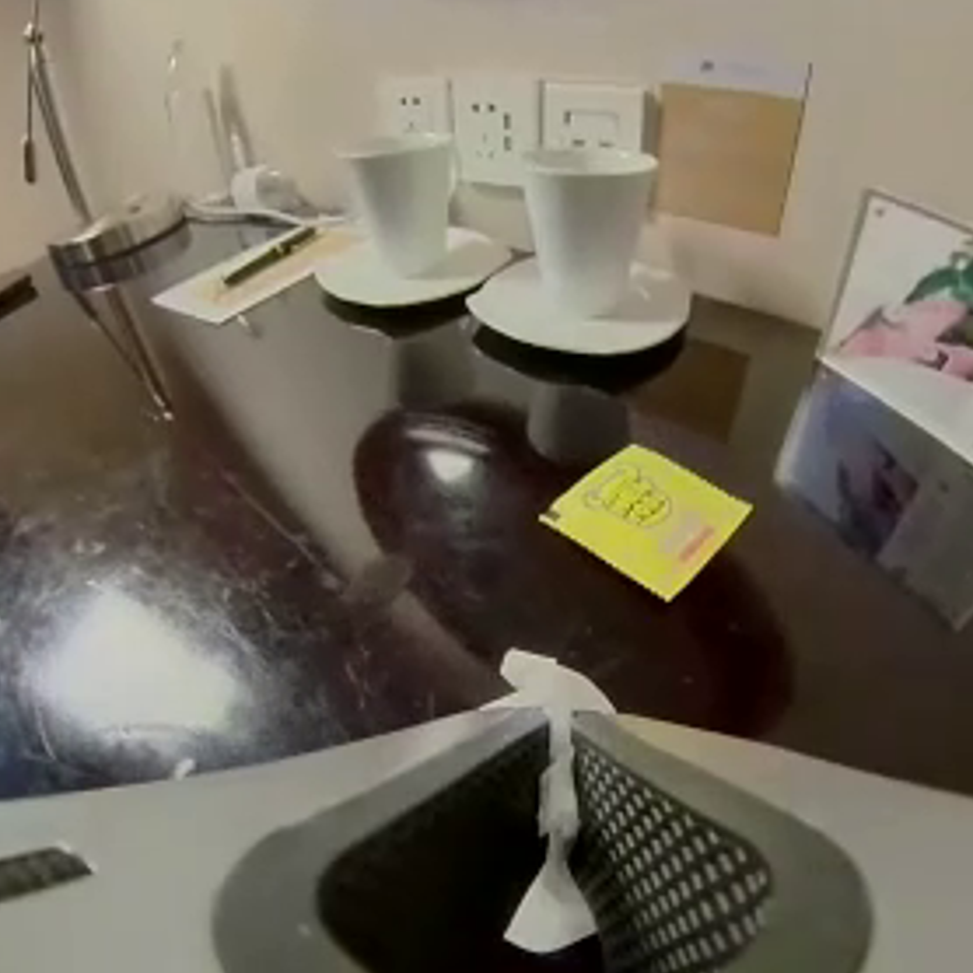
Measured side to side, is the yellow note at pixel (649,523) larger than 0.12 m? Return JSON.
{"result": false}
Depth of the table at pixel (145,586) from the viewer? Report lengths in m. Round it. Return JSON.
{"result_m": 0.18}
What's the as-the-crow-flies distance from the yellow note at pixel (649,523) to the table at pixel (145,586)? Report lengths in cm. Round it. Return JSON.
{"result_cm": 21}
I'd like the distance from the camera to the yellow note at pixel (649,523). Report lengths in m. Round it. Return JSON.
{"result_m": 0.21}
